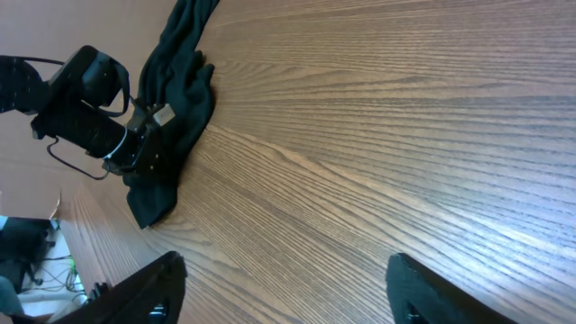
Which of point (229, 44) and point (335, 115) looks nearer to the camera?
point (335, 115)

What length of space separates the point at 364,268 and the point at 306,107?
0.697 ft

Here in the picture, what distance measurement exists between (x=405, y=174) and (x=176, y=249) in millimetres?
367

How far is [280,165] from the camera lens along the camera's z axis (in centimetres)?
38.6

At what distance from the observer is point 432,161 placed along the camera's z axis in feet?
0.89

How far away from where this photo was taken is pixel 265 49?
49.1 centimetres

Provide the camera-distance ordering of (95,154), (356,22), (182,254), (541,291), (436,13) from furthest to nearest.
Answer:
(182,254) → (95,154) → (356,22) → (436,13) → (541,291)

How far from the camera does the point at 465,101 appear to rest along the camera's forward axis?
27.0cm

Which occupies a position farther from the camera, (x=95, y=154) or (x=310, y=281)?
(x=95, y=154)

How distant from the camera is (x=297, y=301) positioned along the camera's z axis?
1.018 ft

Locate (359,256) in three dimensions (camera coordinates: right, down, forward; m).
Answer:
(0.072, 0.093, 0.285)

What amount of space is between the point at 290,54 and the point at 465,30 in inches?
9.27

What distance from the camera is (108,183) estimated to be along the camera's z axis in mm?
719

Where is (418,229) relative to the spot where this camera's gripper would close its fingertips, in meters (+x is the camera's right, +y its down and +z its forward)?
(0.119, 0.027, 0.166)

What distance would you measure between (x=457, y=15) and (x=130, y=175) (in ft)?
1.59

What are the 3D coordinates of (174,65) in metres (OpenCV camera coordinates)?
(-0.236, -0.203, 0.618)

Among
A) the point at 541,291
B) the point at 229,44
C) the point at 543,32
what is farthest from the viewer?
the point at 229,44

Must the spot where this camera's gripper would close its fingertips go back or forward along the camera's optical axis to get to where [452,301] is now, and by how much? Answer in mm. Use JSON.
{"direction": "back", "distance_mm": 33}

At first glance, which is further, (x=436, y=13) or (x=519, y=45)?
(x=436, y=13)

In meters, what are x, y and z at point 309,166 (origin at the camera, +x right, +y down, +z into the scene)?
(0.029, 0.007, 0.357)

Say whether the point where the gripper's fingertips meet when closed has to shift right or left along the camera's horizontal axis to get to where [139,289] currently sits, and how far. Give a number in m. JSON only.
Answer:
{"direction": "left", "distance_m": 0.033}

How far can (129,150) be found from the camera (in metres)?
0.44

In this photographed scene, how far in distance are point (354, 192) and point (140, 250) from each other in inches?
16.69

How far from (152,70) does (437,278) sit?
680 mm

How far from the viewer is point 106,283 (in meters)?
0.57

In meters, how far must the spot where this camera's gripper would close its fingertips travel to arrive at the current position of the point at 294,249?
0.25

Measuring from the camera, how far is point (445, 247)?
0.798ft
